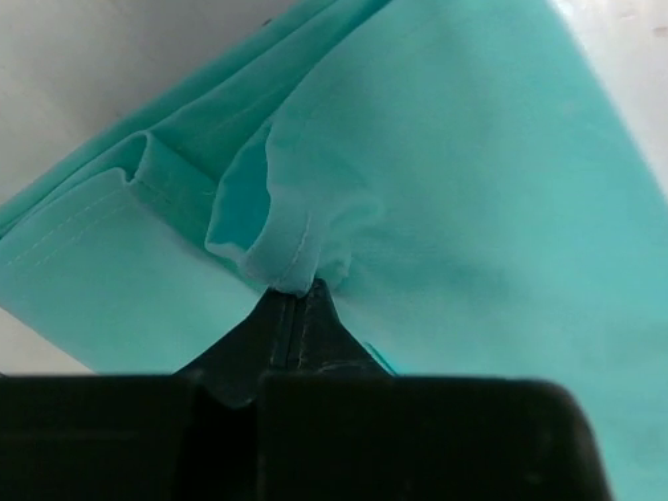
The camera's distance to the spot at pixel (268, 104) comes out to 146 mm.
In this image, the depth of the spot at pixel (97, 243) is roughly 176 mm.
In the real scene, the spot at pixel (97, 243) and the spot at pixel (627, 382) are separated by 221 mm, point to point.
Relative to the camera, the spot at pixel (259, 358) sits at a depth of 87 mm.
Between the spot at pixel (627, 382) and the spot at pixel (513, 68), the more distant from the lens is the spot at pixel (627, 382).
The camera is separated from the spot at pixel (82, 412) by 33 mm.
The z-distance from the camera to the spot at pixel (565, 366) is 218 mm.
